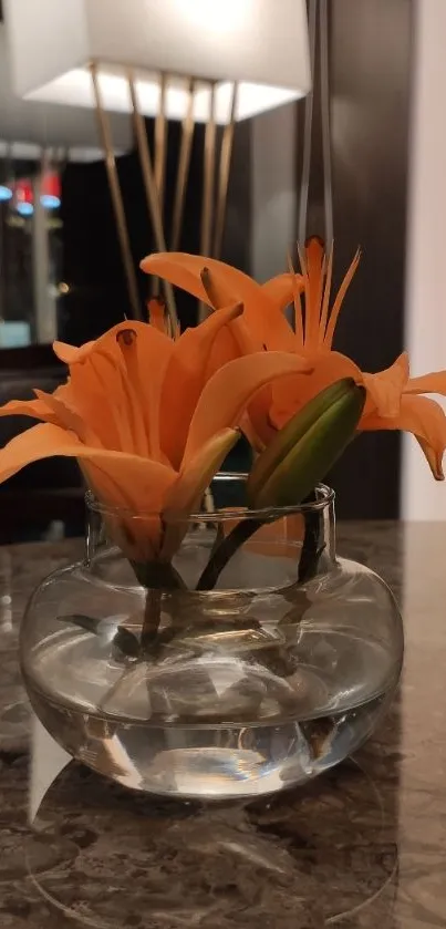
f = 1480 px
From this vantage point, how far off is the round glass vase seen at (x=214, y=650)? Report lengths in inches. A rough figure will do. Around 23in
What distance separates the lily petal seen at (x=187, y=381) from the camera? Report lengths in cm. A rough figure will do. Around 58cm
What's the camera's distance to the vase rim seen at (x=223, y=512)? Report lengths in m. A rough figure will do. Around 0.57m
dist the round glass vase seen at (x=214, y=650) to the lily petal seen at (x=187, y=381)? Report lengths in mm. Around 105mm
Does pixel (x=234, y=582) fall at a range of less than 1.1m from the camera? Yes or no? Yes
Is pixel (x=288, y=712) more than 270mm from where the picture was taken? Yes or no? Yes
